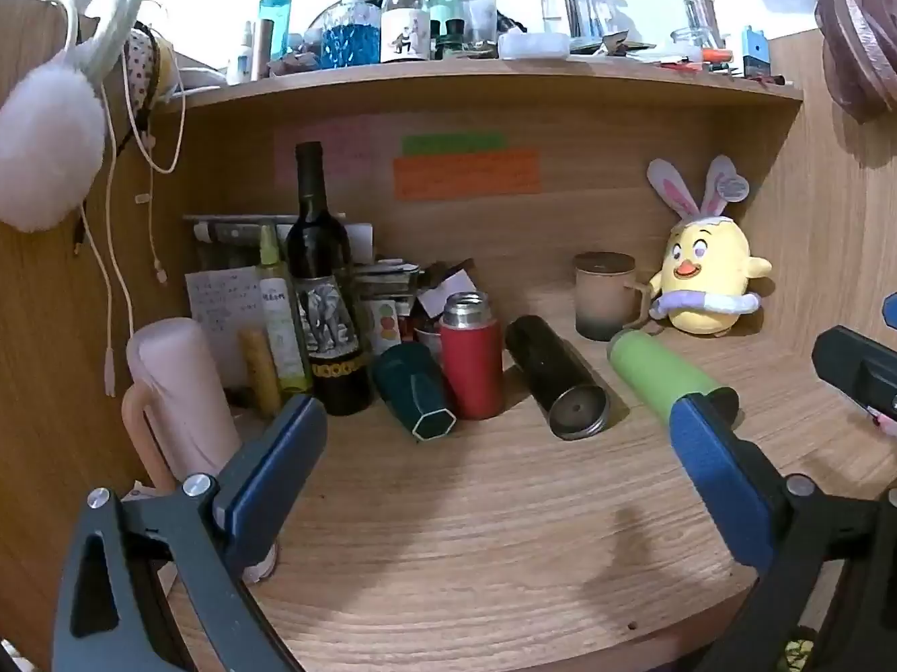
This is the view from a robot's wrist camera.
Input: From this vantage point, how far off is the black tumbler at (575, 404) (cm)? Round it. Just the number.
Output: 37
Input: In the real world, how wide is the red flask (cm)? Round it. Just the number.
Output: 6
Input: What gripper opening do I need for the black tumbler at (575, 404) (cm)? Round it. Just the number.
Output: 6
